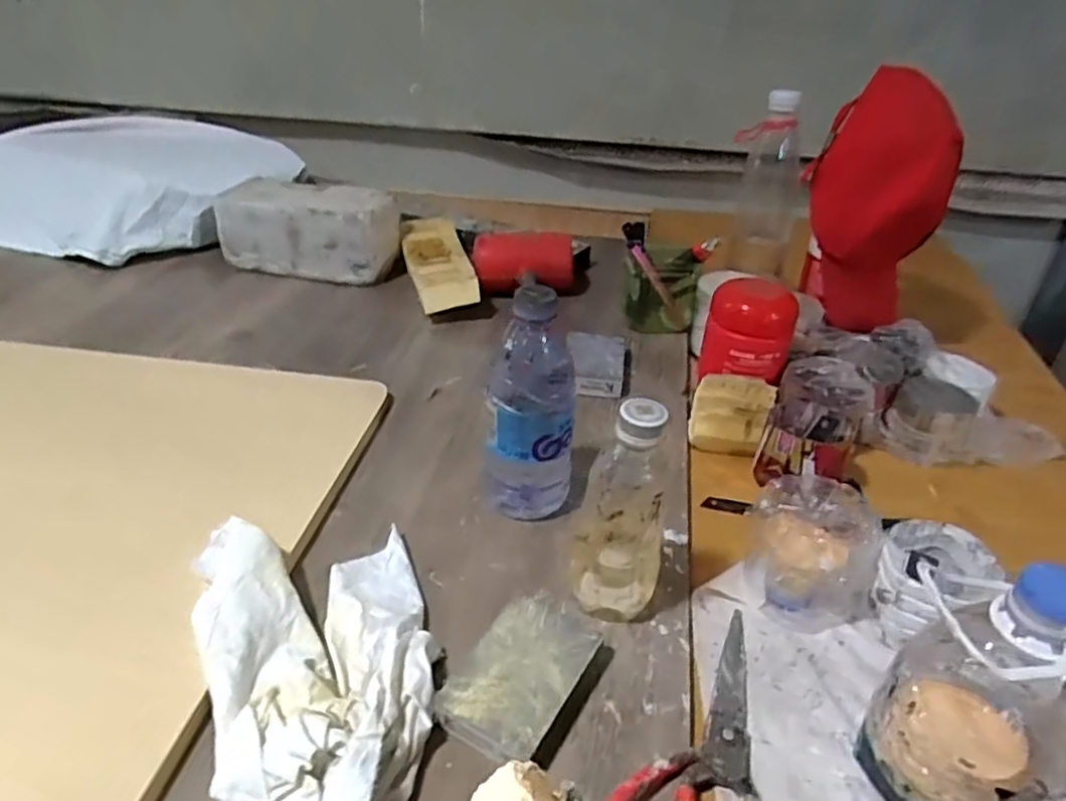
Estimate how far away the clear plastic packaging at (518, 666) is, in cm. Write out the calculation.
Edge pixels: (560, 602), (470, 747)
Real size: about 10.9 cm
Size in pixels = sqrt((560 - 470)^2 + (747 - 602)^2) = 171 px
Focal length: about 690 px
Distance from the camera = focal length * real size / size in pixels = 690 * 10.9 / 171 = 44.0 cm
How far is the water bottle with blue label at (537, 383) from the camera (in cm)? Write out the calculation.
Edge pixels: (531, 276), (531, 520)
Real size: about 19.3 cm
Size in pixels = 520 - 276 = 244 px
Distance from the camera = focal length * real size / size in pixels = 690 * 19.3 / 244 = 54.6 cm
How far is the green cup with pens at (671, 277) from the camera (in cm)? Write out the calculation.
Edge pixels: (644, 223), (644, 332)
Real size: about 13.5 cm
Size in pixels = 332 - 223 = 109 px
Distance from the camera = focal length * real size / size in pixels = 690 * 13.5 / 109 = 85.5 cm
